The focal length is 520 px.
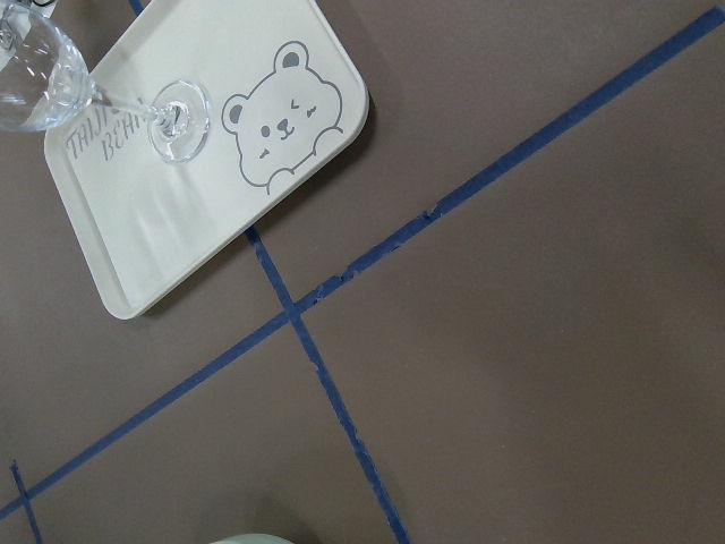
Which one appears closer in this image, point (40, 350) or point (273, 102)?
point (273, 102)

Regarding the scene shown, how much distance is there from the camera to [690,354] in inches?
11.16

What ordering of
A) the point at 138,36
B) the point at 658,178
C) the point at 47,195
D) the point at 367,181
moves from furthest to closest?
the point at 47,195
the point at 138,36
the point at 367,181
the point at 658,178

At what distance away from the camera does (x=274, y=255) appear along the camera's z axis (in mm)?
408

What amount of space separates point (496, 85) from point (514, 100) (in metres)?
0.016

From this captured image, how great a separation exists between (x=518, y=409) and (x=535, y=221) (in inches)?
4.59

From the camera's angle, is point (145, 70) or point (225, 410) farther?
point (145, 70)

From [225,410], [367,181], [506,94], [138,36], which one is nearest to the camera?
[506,94]

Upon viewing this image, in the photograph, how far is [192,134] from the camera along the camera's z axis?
0.442m

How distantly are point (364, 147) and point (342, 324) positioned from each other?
0.128 meters

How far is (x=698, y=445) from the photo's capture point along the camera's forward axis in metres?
0.282

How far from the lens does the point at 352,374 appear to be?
1.234 ft

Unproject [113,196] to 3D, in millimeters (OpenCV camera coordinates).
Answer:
(-233, -69, 488)

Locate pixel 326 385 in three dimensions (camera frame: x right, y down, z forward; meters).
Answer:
(-0.027, 0.085, 0.386)

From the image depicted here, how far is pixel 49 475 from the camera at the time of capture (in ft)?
1.748

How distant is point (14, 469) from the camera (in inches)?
22.09

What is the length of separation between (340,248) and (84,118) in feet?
1.026

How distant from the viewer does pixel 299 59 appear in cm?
39.6

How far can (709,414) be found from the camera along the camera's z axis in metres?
0.279

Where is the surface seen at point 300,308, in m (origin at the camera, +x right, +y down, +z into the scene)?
(-0.048, 0.029, 0.397)

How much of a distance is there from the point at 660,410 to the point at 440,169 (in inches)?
7.61

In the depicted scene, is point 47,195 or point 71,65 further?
point 47,195

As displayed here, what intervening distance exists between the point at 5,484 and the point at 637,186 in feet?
2.206
